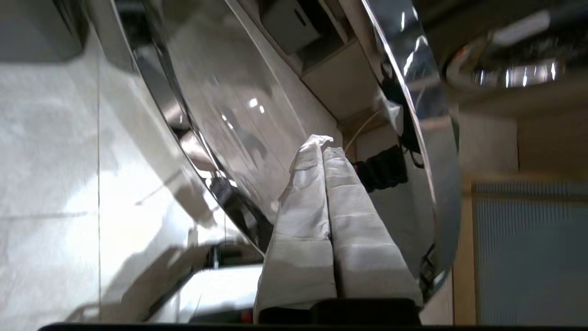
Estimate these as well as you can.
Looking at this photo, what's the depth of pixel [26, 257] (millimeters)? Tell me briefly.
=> Measured from the camera, pixel [26, 257] is 748 mm away.
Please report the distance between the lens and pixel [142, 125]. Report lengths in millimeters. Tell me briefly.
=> From the lens, pixel [142, 125] is about 889 mm away.
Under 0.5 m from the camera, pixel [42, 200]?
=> No.
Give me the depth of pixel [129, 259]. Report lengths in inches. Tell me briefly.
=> The distance from the camera to pixel [129, 259] is 33.3 in.
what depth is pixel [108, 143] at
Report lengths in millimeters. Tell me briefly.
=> The camera is separated from pixel [108, 143] by 846 mm.
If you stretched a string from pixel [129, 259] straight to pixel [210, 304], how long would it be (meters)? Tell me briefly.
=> As the crow flies, pixel [129, 259] to pixel [210, 304] is 0.327 m.
